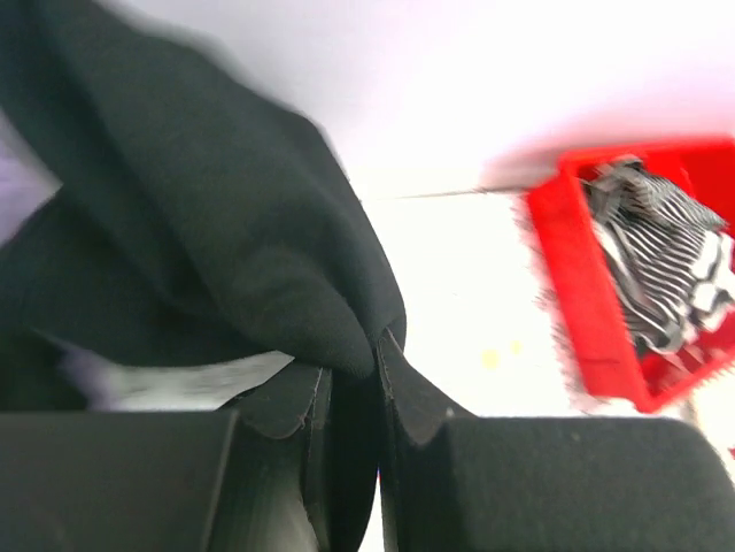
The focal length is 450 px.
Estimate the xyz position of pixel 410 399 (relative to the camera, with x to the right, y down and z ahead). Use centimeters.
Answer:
(1.0, 2.3, 8.5)

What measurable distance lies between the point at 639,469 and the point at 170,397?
1.148 ft

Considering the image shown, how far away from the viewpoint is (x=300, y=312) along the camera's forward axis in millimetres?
125

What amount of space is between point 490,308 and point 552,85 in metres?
0.237

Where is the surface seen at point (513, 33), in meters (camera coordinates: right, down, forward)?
(0.093, -0.147, 0.266)

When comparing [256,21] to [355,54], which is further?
[355,54]

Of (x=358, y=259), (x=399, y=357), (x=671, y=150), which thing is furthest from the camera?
(x=671, y=150)

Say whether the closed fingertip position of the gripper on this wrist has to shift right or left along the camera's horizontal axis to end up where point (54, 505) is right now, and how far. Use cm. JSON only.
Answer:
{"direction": "left", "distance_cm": 1.9}

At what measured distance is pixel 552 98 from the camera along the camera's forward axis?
0.368 metres

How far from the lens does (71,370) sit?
0.298 m

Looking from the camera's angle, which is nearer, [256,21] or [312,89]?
[256,21]

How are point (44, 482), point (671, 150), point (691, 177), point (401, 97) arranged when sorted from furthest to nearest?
point (691, 177) → point (671, 150) → point (401, 97) → point (44, 482)

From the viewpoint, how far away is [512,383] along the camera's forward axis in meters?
0.488

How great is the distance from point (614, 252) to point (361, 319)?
0.494 m

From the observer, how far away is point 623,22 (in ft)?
0.931

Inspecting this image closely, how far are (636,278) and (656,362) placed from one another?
112 mm

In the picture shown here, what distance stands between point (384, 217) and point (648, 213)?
331mm

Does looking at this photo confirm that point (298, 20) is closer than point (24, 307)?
Yes

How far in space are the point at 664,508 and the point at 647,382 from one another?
22.64 inches

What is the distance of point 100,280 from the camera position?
0.785 ft

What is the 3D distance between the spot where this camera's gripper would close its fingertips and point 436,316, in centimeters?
32.2

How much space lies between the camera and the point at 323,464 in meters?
0.090

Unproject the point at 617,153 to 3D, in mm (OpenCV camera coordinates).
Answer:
(307, -150, 529)

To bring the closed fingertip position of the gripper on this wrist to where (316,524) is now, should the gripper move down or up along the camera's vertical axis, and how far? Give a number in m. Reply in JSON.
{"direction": "down", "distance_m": 0.025}

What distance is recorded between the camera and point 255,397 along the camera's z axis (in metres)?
0.086

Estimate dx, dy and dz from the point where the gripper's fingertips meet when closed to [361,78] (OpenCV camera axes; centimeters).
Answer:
(0.3, -13.8, 11.8)

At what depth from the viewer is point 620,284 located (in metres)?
0.525
